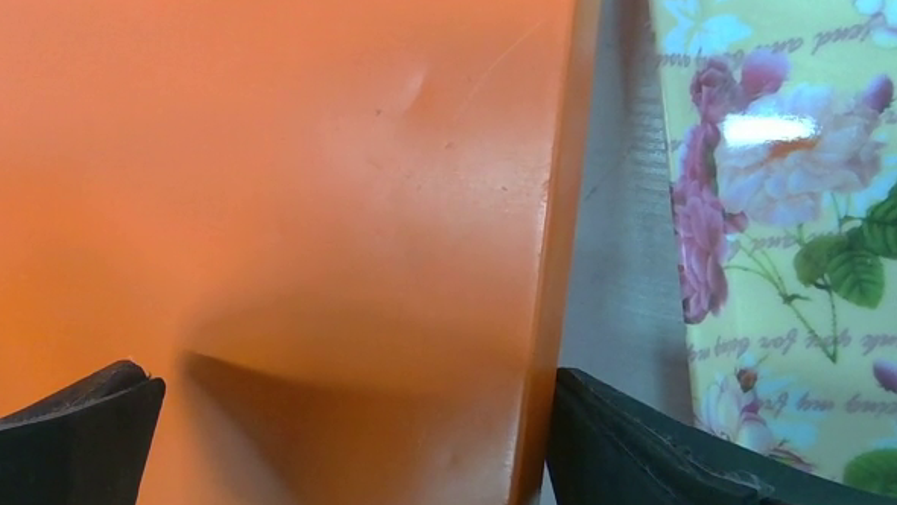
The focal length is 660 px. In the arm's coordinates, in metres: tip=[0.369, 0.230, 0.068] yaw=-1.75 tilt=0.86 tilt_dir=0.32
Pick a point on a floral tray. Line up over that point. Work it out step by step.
Floral tray: at (835, 145)
Spot straight below the gripper: (343, 376)
Error right in the picture ≈ 0.094 m
Error up in the picture ≈ 0.052 m
Picture right, in the arm's axes = (cos(yaw), sin(yaw)) = (cos(-1.75), sin(-1.75)) = (-0.178, -0.984)
Picture up, in the arm's axes = (-sin(yaw), cos(yaw)) = (0.984, -0.178)
Move = error right × picture right + error up × picture up = 0.094 × (-0.178, -0.984) + 0.052 × (0.984, -0.178) = (0.034, -0.102) m
Goal = tip + move = (0.369, 0.230) + (0.034, -0.102) = (0.403, 0.128) m
Length of the move = √(0.034² + (-0.102)²) = 0.108 m
Already lined up (within 0.02 m)? 0.108 ≥ 0.02, so no
